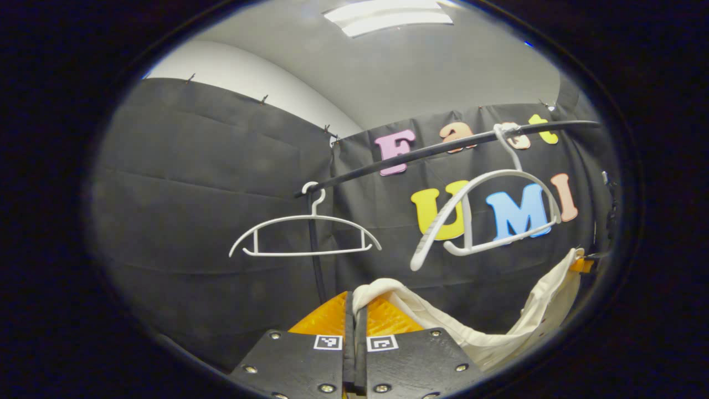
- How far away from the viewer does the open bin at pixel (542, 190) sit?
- I can't tell, because I don't see any open bin.
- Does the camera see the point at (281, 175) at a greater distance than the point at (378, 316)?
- Yes.
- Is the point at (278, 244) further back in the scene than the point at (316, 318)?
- Yes.
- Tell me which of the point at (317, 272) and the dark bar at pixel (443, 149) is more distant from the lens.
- Looking at the point at (317, 272) and the dark bar at pixel (443, 149), the one further back is the point at (317, 272).
